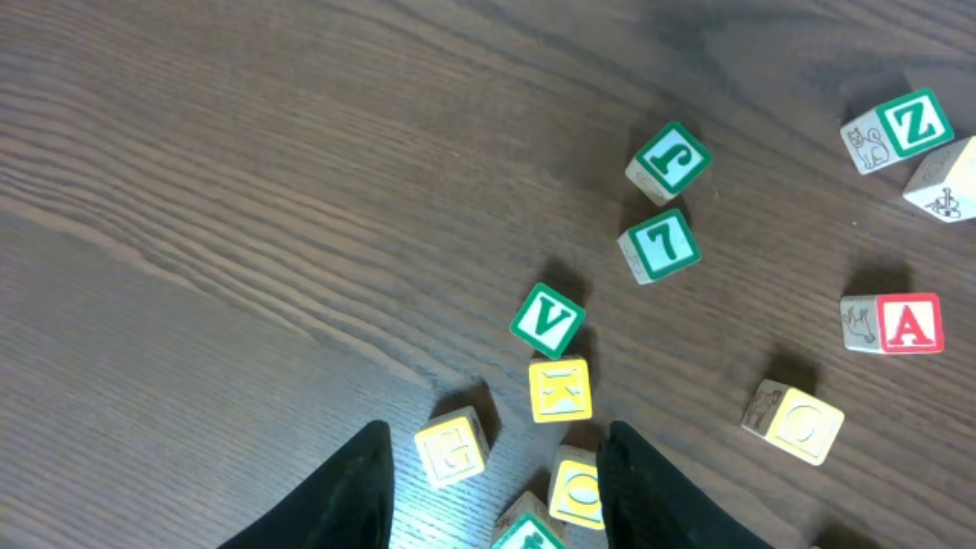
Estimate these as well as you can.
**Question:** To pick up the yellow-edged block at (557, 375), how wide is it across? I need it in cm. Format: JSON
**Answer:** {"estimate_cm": 3.0}

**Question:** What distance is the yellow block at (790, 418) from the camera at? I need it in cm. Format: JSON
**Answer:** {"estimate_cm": 24.4}

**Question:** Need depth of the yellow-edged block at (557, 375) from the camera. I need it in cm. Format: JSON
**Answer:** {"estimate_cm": 25.5}

